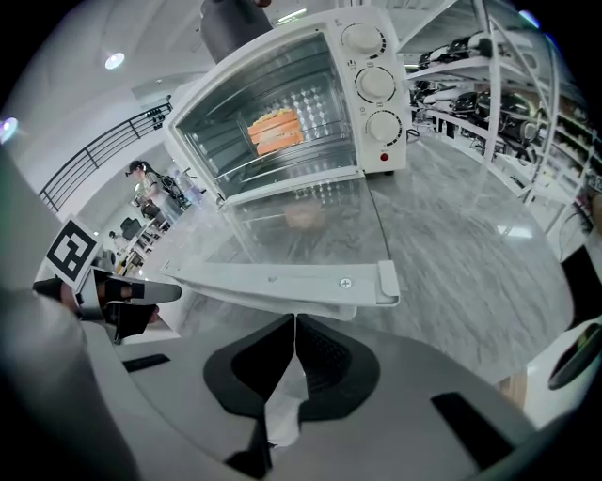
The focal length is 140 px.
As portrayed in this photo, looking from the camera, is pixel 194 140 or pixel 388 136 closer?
pixel 388 136

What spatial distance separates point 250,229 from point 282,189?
0.340ft

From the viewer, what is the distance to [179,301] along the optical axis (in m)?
0.201

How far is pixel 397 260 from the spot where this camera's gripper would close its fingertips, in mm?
115

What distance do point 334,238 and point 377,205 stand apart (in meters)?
0.085

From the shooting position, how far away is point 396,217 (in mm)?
158

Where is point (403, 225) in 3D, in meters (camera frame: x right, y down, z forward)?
(0.128, -0.020, 0.146)

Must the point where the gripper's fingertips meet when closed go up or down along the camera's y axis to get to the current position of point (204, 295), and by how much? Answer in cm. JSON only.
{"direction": "down", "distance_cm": 2.9}

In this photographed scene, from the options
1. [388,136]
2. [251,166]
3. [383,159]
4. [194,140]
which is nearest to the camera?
[388,136]

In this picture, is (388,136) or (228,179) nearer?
(388,136)

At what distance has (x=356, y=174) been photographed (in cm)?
21.7

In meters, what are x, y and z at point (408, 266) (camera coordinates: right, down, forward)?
(0.109, 0.023, 0.117)

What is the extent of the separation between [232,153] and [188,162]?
0.144 metres

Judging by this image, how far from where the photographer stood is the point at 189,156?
237 millimetres

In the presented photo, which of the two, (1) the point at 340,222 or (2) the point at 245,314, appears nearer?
(2) the point at 245,314

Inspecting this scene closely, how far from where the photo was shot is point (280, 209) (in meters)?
0.262

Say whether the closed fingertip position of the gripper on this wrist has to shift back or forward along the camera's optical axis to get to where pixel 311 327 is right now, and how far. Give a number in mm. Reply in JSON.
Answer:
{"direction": "back", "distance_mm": 26}

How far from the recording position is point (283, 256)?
18.4 centimetres

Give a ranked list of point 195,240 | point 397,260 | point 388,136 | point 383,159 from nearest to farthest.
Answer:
point 397,260, point 388,136, point 383,159, point 195,240

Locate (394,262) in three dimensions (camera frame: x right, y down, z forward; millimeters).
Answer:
(97, 20, 125)

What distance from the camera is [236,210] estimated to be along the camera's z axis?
342 mm

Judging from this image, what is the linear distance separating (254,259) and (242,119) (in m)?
0.465

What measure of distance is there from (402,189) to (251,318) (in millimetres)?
283

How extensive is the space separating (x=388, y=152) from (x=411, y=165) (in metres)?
0.112

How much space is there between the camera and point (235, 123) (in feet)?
1.131

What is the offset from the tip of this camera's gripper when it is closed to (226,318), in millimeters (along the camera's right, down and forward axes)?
(-83, 42, 48)

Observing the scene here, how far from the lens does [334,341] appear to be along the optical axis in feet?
0.211
